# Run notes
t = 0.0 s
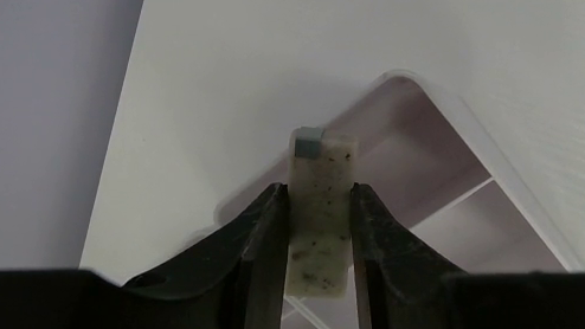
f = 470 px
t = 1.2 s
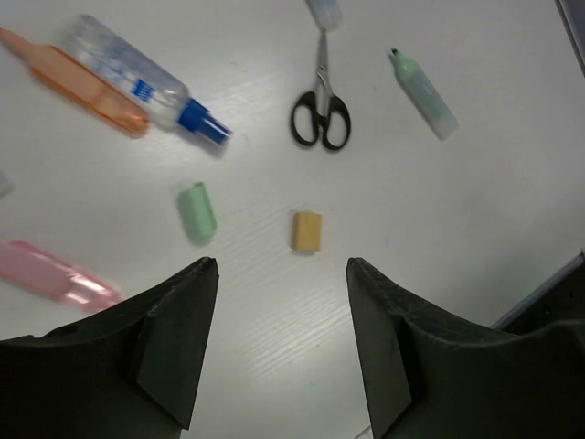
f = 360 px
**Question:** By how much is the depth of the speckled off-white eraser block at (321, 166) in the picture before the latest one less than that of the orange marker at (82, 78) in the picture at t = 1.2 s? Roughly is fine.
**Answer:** 121 mm.

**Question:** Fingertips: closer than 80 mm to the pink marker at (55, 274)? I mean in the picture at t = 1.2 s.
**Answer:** No.

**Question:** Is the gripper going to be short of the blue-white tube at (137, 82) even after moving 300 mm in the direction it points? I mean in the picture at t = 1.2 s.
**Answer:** No.

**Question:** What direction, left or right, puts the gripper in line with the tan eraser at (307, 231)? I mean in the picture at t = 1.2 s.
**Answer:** Right.

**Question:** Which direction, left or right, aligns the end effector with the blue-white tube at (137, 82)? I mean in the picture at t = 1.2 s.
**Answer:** Left.

